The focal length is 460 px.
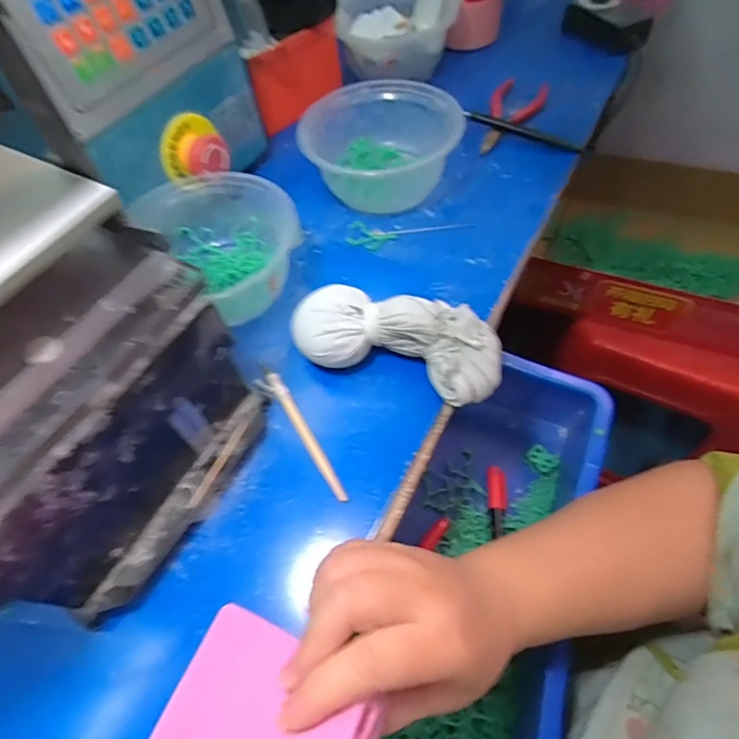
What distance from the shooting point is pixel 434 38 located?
479 millimetres

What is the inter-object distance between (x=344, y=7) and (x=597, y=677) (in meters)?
0.702

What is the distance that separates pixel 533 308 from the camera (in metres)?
0.682

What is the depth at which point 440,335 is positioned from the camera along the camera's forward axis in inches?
11.57

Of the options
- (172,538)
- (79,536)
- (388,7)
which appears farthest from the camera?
(388,7)

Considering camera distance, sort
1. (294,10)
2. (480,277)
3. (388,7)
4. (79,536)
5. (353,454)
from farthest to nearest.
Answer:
(388,7)
(294,10)
(480,277)
(353,454)
(79,536)

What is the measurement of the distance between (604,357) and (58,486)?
66.6cm

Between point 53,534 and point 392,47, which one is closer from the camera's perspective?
point 53,534

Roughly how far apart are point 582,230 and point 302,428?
630mm

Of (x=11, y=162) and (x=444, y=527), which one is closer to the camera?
(x=11, y=162)

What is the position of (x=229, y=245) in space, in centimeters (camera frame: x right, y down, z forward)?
(-11.7, -10.3, 38.6)

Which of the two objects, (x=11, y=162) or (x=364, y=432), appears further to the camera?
(x=364, y=432)

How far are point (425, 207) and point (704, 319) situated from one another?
0.423m

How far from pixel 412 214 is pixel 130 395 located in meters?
0.288

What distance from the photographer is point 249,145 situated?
42.6 centimetres

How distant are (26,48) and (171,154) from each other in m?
0.107

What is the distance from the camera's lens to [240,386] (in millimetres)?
294

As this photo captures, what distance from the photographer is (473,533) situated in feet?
1.304

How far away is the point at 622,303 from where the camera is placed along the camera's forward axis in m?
0.622

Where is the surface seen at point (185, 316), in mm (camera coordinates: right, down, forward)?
(-88, -25, 221)

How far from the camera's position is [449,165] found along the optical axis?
17.13 inches

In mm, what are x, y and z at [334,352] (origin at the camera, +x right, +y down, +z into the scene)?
(-23, -11, 304)

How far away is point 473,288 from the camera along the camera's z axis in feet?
1.189
